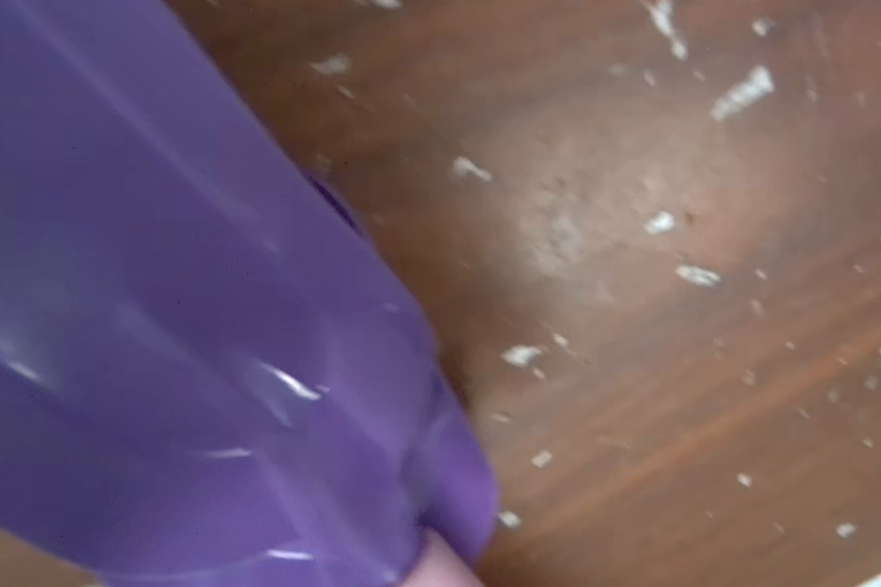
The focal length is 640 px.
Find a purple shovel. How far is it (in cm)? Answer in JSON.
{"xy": [42, 289], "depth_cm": 10.2}
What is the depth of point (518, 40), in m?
0.11
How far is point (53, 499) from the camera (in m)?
0.11
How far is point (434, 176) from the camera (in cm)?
11.4
